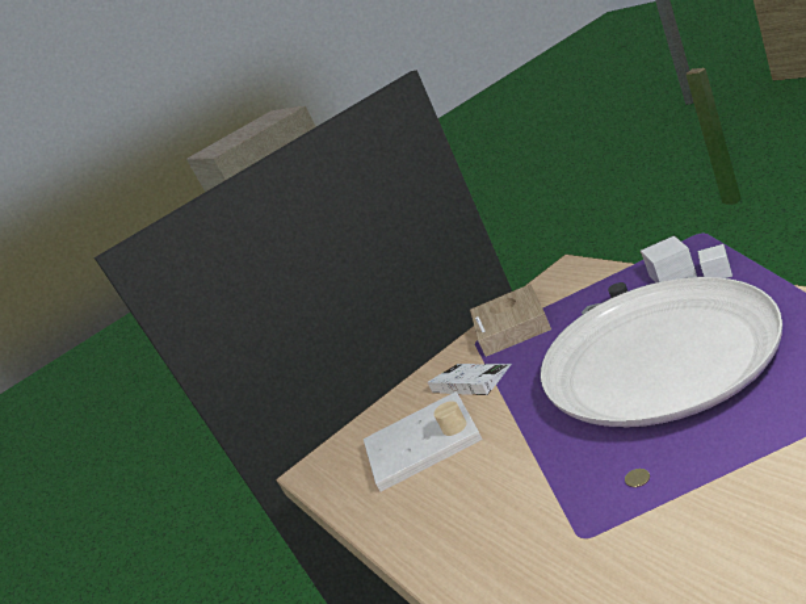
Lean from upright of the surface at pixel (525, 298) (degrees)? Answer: 90°
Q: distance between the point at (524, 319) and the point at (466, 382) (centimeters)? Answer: 11.8 centimeters
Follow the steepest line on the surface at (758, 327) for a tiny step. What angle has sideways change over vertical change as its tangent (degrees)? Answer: 70°
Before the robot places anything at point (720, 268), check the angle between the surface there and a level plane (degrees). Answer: 90°
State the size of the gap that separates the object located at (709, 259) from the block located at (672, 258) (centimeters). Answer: 0.9 centimeters
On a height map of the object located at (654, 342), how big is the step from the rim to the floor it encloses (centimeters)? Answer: 2.3 centimeters
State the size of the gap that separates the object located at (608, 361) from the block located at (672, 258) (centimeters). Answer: 3.1 centimeters
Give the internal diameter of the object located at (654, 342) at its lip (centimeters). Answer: 24.6 centimeters
